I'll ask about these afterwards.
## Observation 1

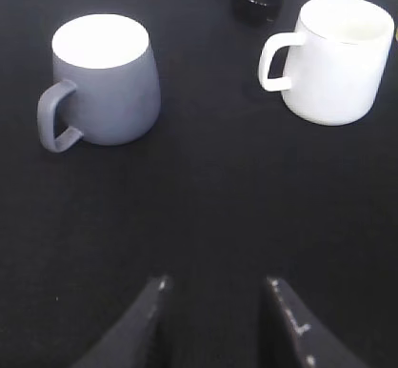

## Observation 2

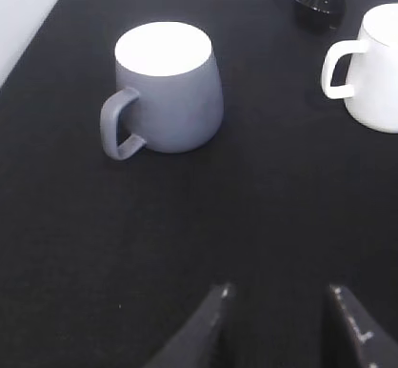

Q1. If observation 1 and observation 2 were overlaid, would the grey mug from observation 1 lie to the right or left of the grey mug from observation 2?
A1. Left

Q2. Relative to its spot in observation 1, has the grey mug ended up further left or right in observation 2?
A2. Right

